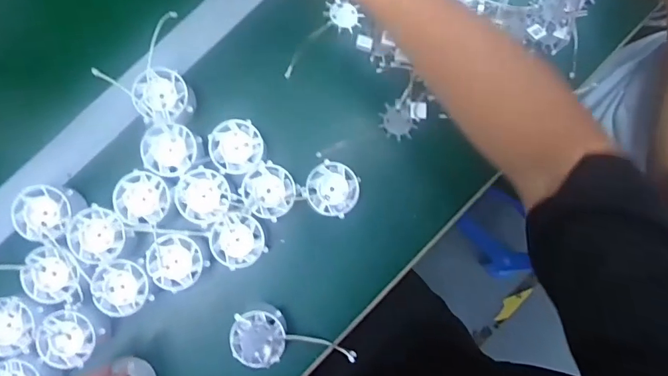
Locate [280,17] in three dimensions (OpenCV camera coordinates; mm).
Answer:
(-53, -170, 452)

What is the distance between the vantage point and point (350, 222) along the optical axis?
0.472m

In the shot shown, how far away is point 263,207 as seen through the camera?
0.424 meters

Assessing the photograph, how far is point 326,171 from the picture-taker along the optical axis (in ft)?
1.411

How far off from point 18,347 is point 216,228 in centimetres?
20.1

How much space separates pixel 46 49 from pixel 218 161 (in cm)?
28.2

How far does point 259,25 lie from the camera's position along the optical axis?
452 millimetres

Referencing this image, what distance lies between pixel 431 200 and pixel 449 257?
79.4cm

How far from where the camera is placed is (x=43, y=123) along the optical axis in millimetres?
558

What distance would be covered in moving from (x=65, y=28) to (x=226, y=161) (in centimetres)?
28.5

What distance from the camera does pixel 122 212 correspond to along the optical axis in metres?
0.409

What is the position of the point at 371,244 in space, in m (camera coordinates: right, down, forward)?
(0.039, 0.058, 0.468)

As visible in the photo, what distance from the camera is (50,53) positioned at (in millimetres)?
527

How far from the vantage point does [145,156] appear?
413 millimetres

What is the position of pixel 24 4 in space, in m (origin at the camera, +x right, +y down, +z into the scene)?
(-0.339, -0.200, 0.494)

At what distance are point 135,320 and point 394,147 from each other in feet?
1.018

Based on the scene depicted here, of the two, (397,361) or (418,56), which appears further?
(397,361)

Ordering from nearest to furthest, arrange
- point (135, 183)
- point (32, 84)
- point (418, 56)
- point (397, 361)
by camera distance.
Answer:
point (418, 56) < point (135, 183) < point (32, 84) < point (397, 361)

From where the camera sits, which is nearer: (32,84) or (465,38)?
(465,38)

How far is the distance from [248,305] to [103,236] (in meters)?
0.152

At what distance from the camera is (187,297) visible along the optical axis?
1.557 ft

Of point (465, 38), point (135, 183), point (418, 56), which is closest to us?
point (465, 38)

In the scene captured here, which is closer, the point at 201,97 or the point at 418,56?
the point at 418,56
